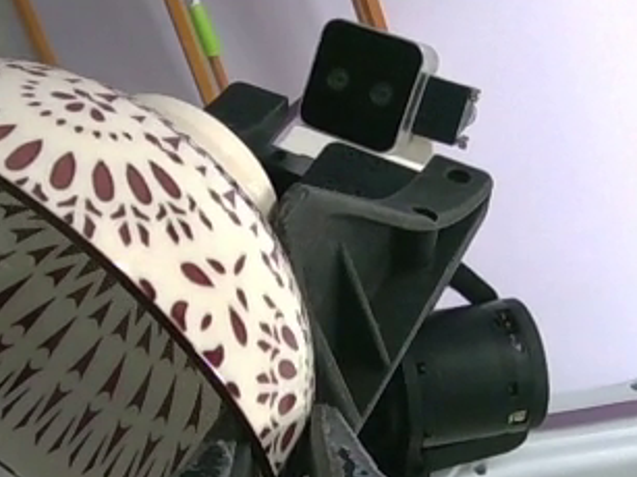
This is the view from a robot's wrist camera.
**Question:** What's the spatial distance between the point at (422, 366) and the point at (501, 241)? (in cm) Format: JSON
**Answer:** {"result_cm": 49.8}

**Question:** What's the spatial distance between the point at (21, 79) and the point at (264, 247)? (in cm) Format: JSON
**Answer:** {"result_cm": 4.5}

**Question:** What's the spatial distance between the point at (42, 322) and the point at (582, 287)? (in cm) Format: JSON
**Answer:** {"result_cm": 68.7}

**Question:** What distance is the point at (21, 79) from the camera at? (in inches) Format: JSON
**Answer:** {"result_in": 4.9}

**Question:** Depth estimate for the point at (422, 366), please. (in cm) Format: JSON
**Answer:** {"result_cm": 31.9}

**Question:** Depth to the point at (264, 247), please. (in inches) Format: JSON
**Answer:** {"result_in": 5.3}

